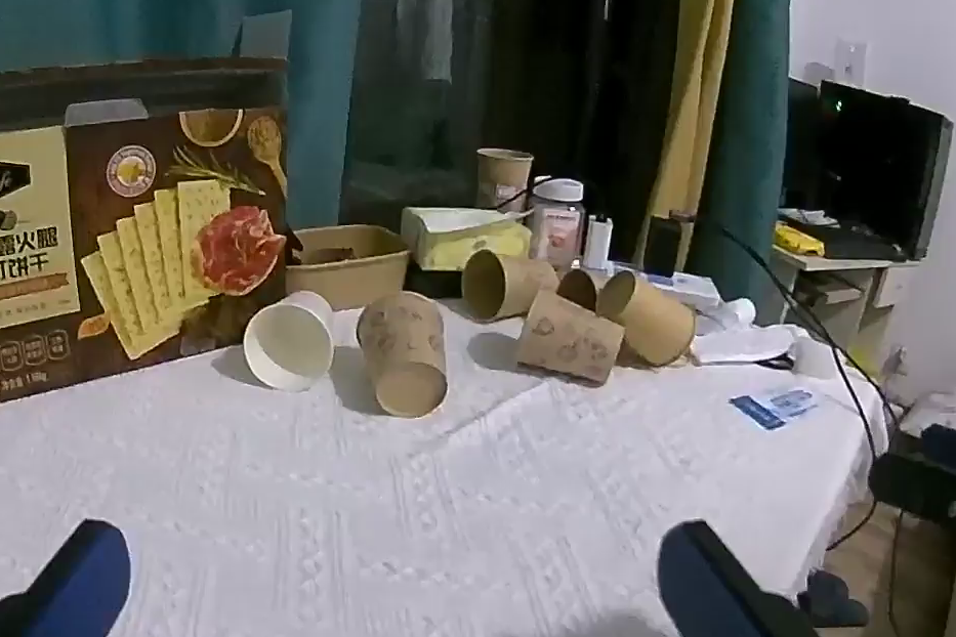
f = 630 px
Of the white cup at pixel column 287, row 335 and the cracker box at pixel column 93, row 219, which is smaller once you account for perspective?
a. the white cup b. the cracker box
a

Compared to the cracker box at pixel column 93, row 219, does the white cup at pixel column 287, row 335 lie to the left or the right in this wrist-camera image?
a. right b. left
a

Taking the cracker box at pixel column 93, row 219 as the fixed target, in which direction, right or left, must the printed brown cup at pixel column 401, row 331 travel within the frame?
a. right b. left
b

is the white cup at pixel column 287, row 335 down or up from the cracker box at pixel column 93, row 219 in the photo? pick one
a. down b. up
a

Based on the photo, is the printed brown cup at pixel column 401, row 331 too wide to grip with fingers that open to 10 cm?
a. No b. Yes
a

